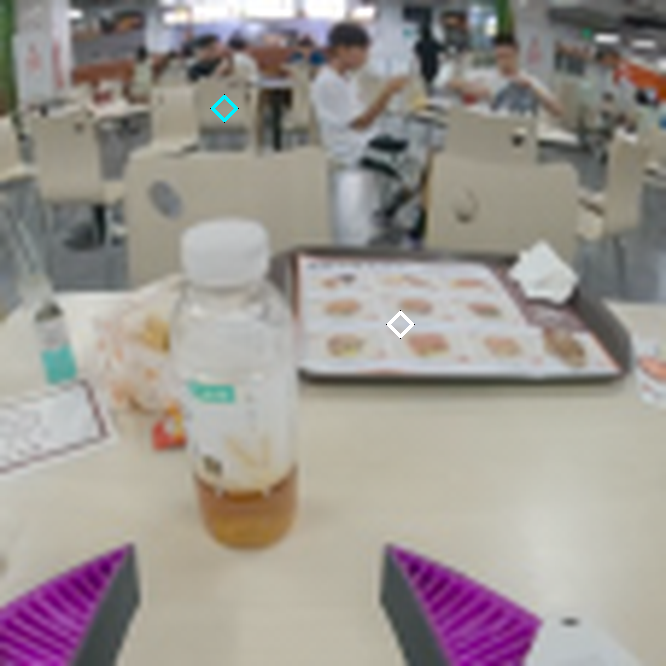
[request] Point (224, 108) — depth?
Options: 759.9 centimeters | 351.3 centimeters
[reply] 351.3 centimeters
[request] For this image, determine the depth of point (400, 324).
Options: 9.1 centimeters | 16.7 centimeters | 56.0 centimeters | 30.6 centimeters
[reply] 56.0 centimeters
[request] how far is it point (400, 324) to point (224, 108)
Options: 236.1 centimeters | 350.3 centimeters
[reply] 350.3 centimeters
